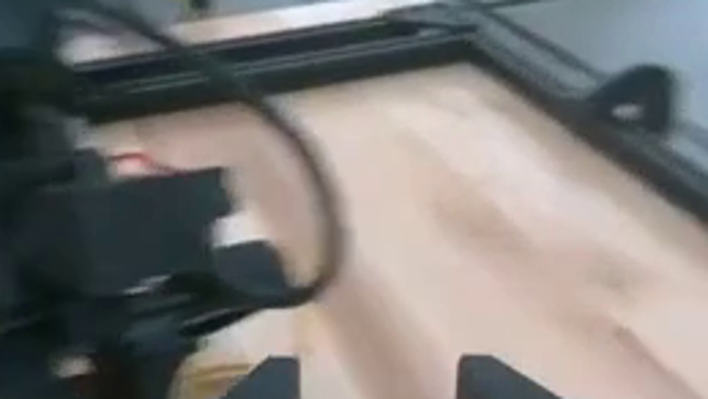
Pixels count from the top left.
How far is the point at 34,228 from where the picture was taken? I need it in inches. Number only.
10.7
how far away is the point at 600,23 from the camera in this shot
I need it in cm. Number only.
322.8
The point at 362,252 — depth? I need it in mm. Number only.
479
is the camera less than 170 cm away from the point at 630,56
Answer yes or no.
no
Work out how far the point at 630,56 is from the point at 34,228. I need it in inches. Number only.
115.5
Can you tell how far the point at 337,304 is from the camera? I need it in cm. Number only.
43.8
